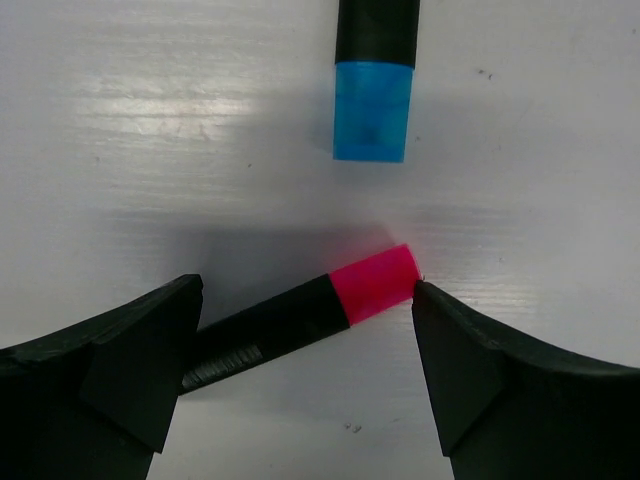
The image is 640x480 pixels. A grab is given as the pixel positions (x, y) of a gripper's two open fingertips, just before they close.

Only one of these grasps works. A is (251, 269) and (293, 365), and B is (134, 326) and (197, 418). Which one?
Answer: A

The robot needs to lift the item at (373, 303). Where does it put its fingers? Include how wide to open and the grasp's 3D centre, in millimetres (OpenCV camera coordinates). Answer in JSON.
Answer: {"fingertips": [[276, 259], [318, 353]], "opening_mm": 44, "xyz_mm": [-9, 26, 156]}

